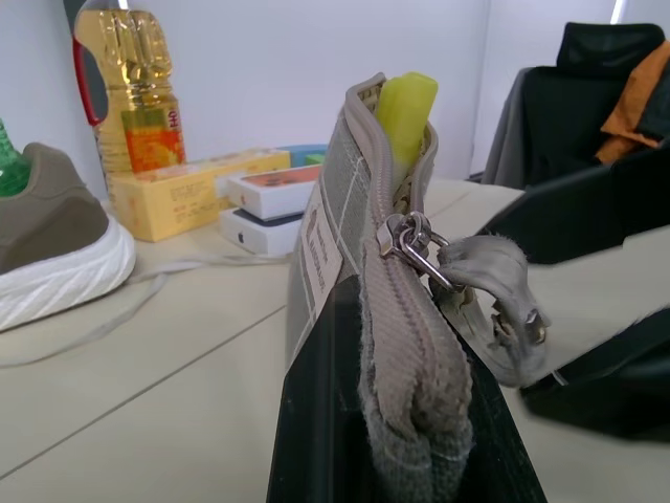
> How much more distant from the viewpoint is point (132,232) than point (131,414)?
0.218 m
